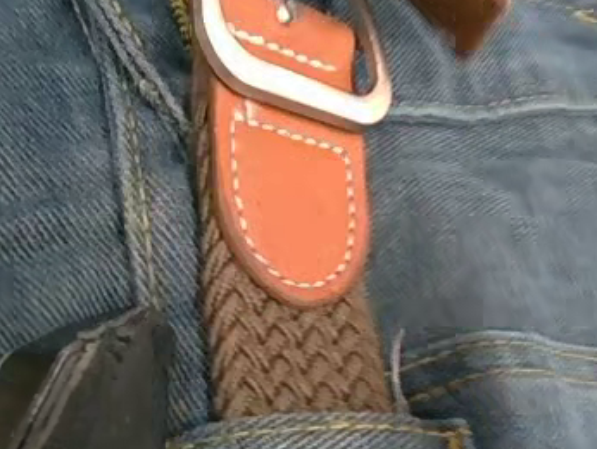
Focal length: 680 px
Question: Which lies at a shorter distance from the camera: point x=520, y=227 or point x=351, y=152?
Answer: point x=351, y=152

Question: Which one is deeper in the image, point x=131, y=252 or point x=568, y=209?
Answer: point x=568, y=209

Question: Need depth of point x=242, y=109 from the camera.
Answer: approx. 112 millimetres

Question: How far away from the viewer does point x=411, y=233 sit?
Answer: approx. 130 millimetres

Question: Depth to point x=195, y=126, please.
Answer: approx. 111 millimetres

